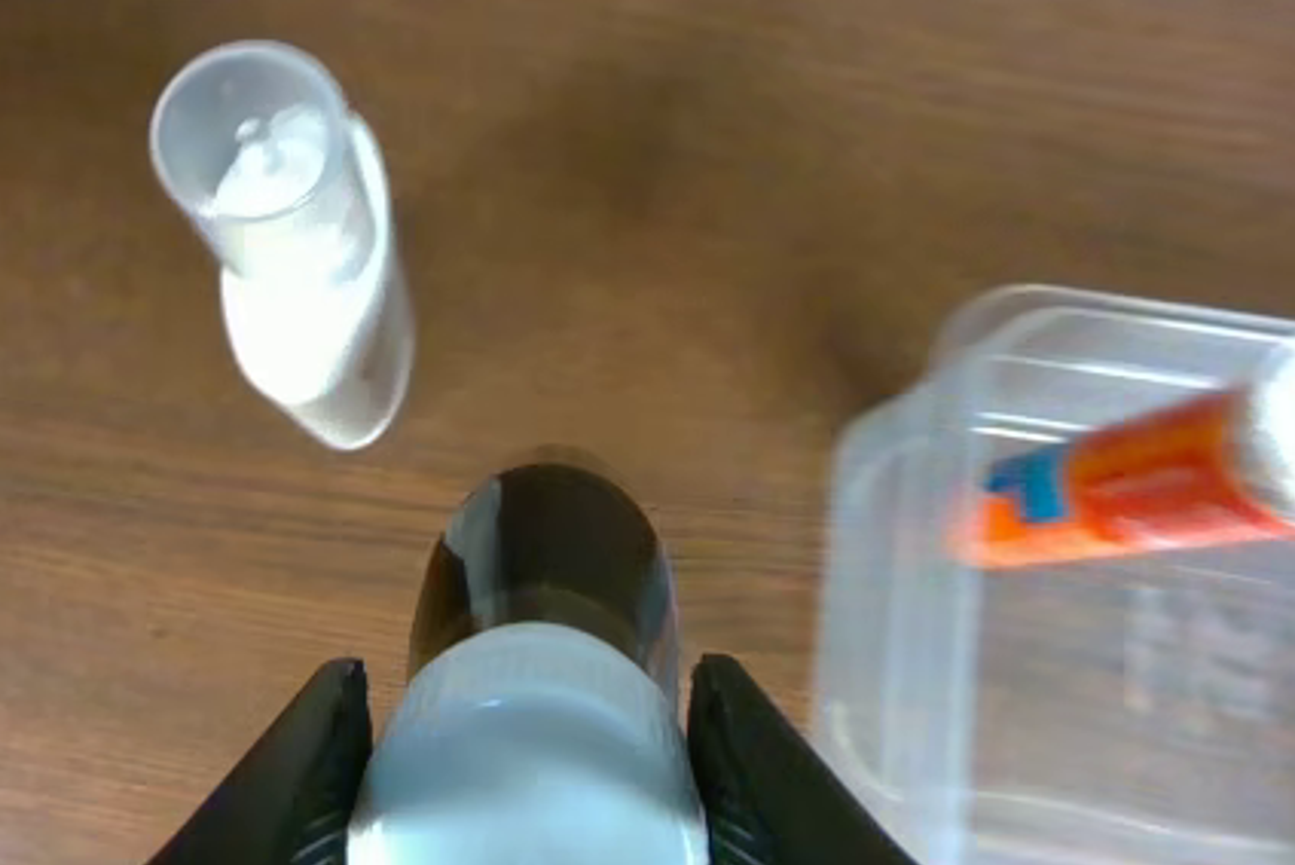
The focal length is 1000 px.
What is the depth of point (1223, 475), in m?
0.168
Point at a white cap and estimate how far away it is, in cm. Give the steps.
Pixel: (526, 805)
Opposite edges: (371, 765), (688, 765)
Size in pixels = 688 - 371 = 317 px
True size ≈ 2.6 cm
Depth = focal length · true size / size in pixels = 1000 · 2.6 / 317 = 8.2 cm
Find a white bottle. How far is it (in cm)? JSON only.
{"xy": [264, 145], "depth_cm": 15.0}
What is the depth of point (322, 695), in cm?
8.4
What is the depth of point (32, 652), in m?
0.268
